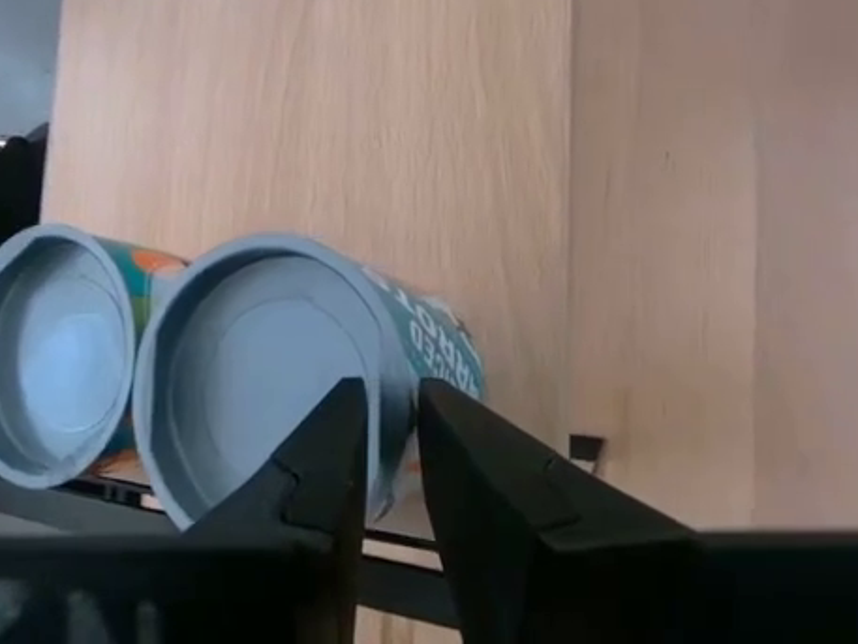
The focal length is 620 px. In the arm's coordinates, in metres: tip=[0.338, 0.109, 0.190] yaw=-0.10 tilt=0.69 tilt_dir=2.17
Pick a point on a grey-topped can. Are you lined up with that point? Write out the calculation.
Grey-topped can: at (252, 374)
Going straight down, the gripper lands at: (404, 411)
Error right in the image ≈ -0.027 m
Error up in the image ≈ 0.006 m
Image right, in the arm's axes = (cos(yaw), sin(yaw)) = (cos(-0.10), sin(-0.10)) = (0.995, -0.100)
Image up, in the arm's axes = (-sin(yaw), cos(yaw)) = (0.100, 0.995)
Move = error right × image right + error up × image up = -0.027 × (0.995, -0.100) + 0.006 × (0.100, 0.995) = (-0.026, 0.009) m
New position = tip + move = (0.338, 0.109) + (-0.026, 0.009) = (0.312, 0.118) m
Distance to move = √((-0.026)² + 0.009²) = 0.028 m
Lined up (within 0.02 m)? 0.028 ≥ 0.02, so no
